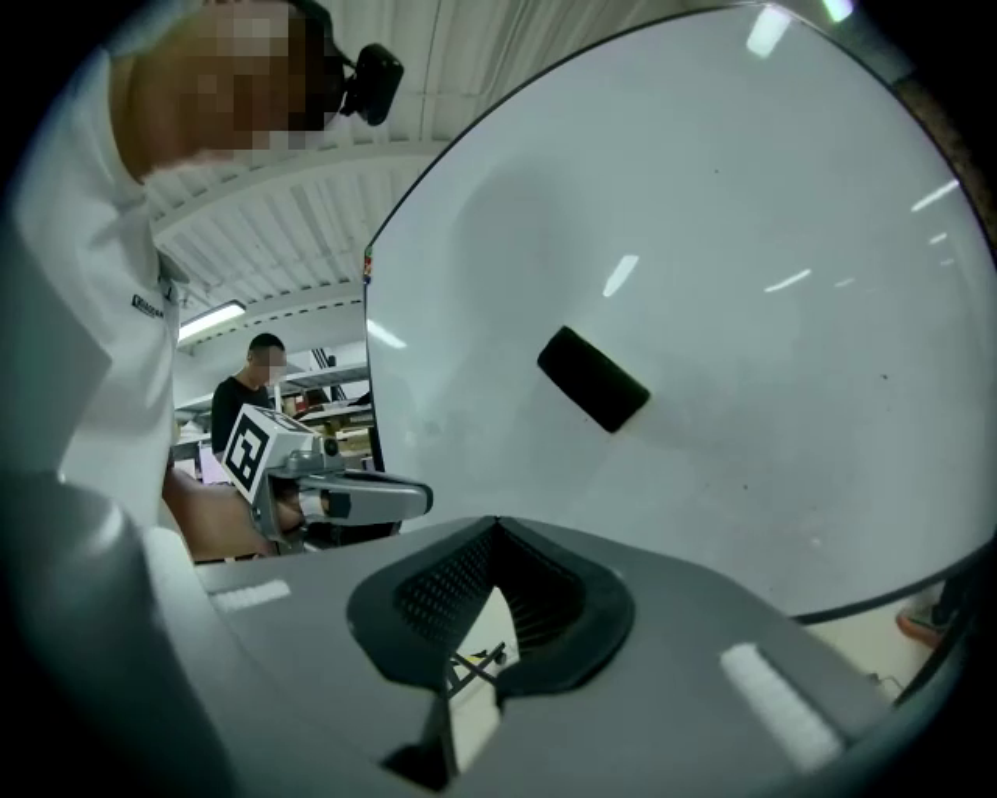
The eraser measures 61 millimeters across.
